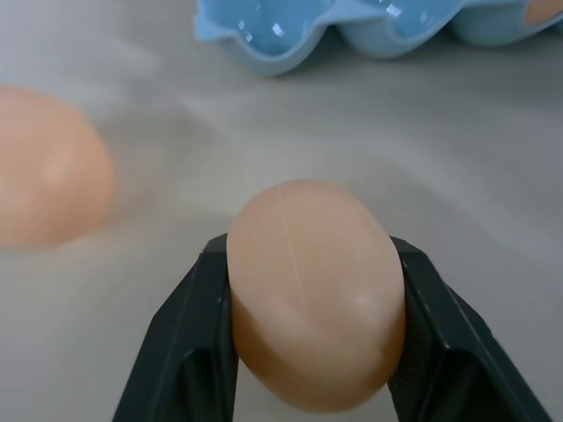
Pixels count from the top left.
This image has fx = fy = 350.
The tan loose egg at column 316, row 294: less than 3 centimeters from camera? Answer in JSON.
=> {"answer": false}
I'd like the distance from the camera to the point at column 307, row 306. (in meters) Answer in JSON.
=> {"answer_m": 0.063}
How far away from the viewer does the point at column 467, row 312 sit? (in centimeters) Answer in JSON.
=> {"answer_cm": 6.2}
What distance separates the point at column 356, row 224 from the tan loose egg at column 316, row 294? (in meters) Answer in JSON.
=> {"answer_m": 0.018}
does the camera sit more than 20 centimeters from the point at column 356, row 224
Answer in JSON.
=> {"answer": false}
